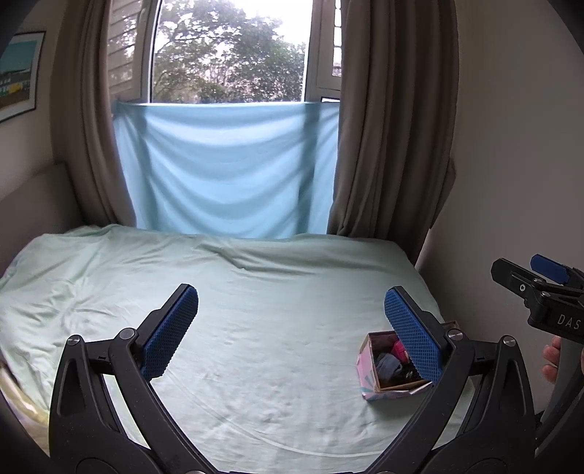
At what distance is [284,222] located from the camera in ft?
4.037

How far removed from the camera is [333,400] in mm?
425

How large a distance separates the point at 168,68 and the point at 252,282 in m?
1.141

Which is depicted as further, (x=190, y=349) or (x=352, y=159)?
(x=352, y=159)

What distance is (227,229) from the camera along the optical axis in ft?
4.009

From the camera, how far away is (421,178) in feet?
2.989

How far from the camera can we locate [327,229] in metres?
1.065

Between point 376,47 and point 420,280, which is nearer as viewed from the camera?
point 376,47

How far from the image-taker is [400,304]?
93 mm

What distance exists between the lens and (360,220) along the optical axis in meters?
0.983

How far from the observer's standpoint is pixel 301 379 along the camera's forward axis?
48.1 centimetres

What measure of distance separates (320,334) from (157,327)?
0.619 meters

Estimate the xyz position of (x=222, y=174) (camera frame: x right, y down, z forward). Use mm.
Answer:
(-346, -266, 1074)

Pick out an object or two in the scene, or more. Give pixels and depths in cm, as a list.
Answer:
- bed [256,310]: 67.4 cm

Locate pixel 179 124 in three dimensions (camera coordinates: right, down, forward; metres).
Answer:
(-0.557, -0.507, 0.934)

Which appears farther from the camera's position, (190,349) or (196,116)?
(196,116)

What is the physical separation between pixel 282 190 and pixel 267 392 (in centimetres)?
91.8

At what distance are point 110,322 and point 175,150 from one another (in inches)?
33.90
